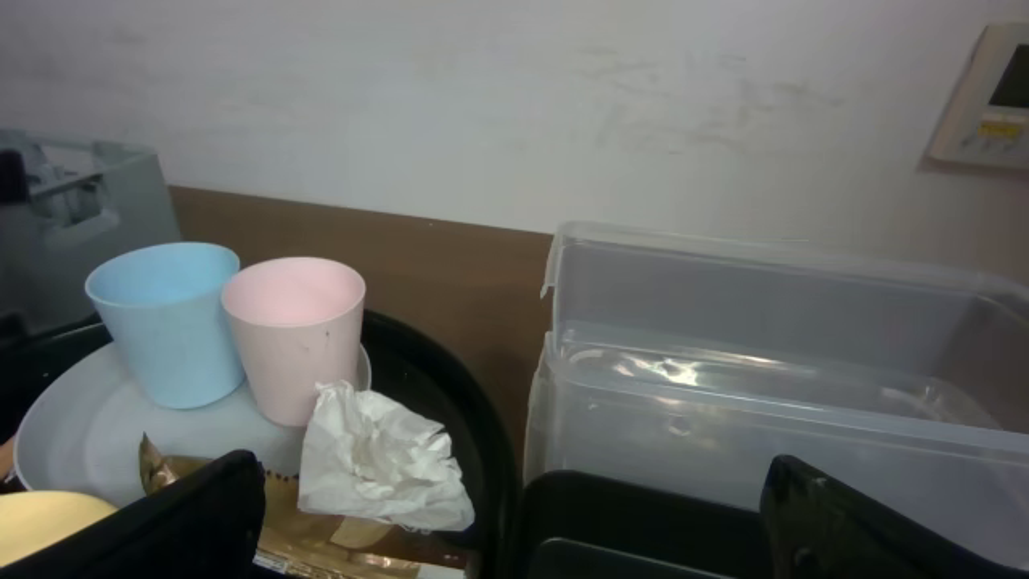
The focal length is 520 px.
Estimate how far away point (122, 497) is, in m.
0.270
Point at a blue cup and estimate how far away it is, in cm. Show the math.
Position in the image: (155, 288)
Endpoints: (161, 245), (167, 406)
Apparent size = √((167 − 161)² + (406 − 245)²) = 161 px
True size ≈ 9.9 cm
Distance from the camera = focal length × true size ÷ apparent size = 520 × 9.9 ÷ 161 = 32.0 cm
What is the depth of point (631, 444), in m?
0.246
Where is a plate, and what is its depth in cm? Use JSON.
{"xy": [90, 417], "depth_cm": 30.8}
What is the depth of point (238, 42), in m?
0.576
